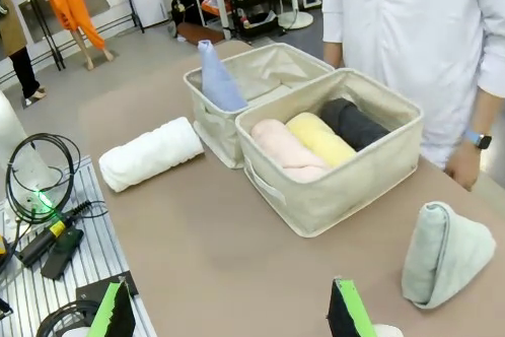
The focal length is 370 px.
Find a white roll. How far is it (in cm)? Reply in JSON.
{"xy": [171, 144], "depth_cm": 74.3}
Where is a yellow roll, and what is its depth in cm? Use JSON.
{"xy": [307, 127], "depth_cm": 66.5}
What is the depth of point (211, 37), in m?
3.358
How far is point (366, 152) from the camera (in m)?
0.527
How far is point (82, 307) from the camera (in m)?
0.718
